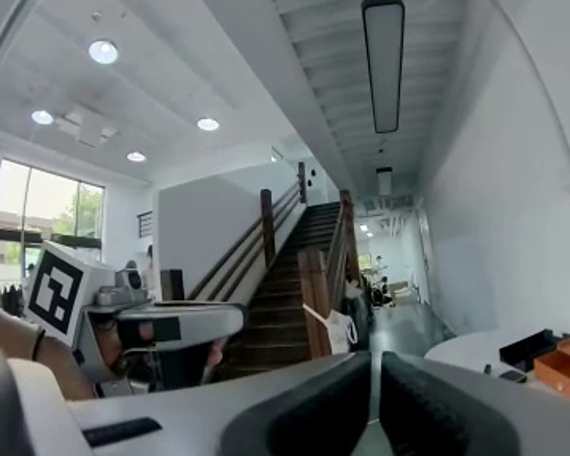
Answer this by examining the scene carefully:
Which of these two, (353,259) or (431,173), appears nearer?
(431,173)

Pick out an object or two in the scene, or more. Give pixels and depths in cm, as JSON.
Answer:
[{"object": "staircase", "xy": [286, 274], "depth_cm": 364.4}]

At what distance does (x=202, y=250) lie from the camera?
2.83m

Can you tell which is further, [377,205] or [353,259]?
[377,205]

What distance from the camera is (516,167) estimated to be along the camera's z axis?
0.77 metres

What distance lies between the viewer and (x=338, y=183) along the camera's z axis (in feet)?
11.90

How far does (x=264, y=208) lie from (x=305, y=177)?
2374 millimetres

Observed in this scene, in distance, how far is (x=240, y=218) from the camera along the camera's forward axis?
12.066ft

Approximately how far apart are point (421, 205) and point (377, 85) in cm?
293.5

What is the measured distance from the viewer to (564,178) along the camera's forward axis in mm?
428

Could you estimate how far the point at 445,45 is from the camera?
3.952 feet

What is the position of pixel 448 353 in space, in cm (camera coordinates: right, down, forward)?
(59.4, 49.7, 70.5)

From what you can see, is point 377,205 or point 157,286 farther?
point 377,205

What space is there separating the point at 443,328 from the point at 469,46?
345.5 centimetres

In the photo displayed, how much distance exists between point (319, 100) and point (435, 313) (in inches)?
147.03

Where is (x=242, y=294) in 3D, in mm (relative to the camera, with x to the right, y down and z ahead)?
(-588, 867, 3261)

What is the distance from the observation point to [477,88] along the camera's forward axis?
1.03 m

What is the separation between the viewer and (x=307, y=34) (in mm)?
1339
